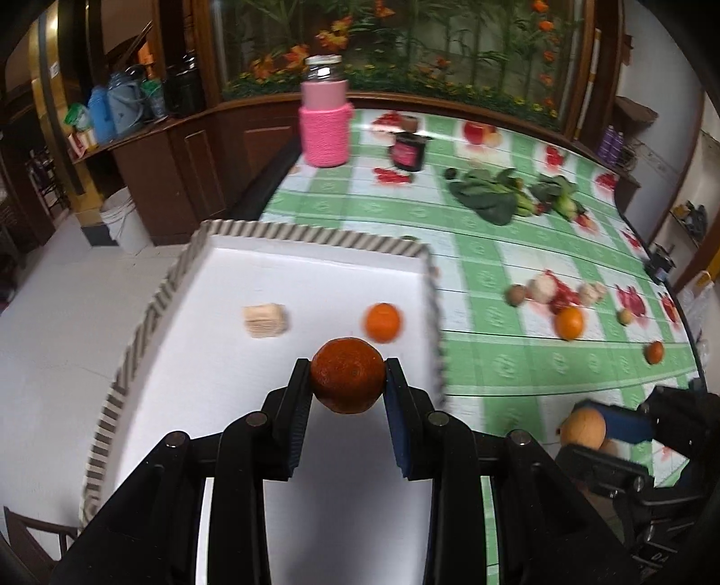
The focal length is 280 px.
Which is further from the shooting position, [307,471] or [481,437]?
[307,471]

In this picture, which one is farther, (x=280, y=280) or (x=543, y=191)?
(x=543, y=191)

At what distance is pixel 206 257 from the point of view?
0.259 meters

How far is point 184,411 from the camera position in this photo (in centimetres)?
16.6

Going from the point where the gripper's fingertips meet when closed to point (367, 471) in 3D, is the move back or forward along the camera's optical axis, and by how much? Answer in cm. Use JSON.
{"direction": "forward", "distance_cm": 2.3}

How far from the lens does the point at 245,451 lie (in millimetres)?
64

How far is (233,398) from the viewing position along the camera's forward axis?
17.9 centimetres

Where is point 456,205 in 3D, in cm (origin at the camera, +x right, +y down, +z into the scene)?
(15.6, -12.7, 35.6)

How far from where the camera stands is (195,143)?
103.9 centimetres

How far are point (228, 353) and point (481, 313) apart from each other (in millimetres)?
226

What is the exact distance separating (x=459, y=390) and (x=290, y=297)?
162 mm

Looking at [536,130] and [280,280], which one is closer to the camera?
[280,280]

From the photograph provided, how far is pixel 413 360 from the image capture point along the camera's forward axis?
207 mm

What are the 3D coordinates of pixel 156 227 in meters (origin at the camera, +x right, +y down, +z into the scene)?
(-1.122, -0.401, 1.326)

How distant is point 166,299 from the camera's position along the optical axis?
198 millimetres

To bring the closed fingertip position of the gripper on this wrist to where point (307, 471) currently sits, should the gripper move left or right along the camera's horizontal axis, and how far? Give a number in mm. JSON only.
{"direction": "left", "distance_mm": 25}

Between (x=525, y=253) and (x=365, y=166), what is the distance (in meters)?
0.285

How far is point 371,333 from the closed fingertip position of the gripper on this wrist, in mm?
81

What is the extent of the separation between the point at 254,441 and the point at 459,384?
0.174m

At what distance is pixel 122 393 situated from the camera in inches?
5.52

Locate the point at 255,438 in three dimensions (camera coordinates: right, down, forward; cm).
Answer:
(-2.7, 4.2, 7.1)

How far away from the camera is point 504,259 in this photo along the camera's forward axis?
0.289 m

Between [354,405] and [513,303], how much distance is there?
213 mm

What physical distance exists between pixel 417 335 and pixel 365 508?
0.458 feet

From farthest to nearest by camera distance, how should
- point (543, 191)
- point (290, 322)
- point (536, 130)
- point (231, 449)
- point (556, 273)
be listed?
point (536, 130) → point (543, 191) → point (556, 273) → point (290, 322) → point (231, 449)

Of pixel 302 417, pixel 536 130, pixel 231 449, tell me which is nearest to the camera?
pixel 231 449

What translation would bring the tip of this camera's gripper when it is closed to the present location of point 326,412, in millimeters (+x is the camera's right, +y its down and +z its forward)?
(-14, 46, 49)
